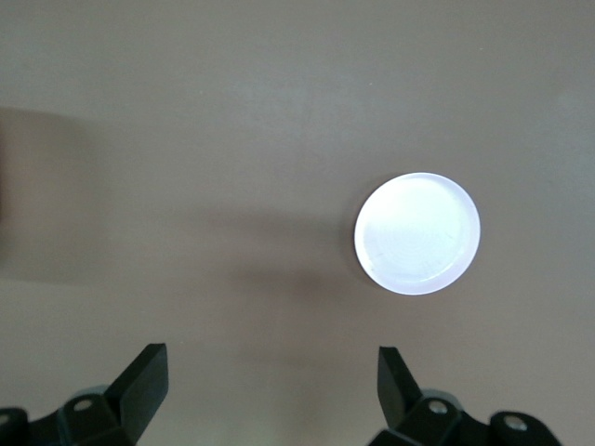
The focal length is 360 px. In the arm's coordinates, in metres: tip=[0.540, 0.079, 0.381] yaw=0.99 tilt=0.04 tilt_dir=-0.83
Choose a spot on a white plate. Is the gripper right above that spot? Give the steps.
White plate: at (417, 235)
Going straight down, the gripper lands at: (292, 223)
Error right in the picture: about 0.190 m
Error up in the picture: about -0.019 m
Picture right, in the arm's axes = (cos(yaw), sin(yaw)) = (cos(0.99), sin(0.99)) = (0.549, 0.836)
Picture up, in the arm's axes = (-sin(yaw), cos(yaw)) = (-0.836, 0.549)
Move = error right * picture right + error up * picture up = 0.190 * (0.549, 0.836) + (-0.019) * (-0.836, 0.549) = (0.120, 0.148) m
New position = tip + move = (0.540, 0.079) + (0.120, 0.148) = (0.660, 0.227) m
Length of the move = sqrt(0.120^2 + 0.148^2) = 0.191 m
Lined up (within 0.02 m)? 0.191 >= 0.02, so no
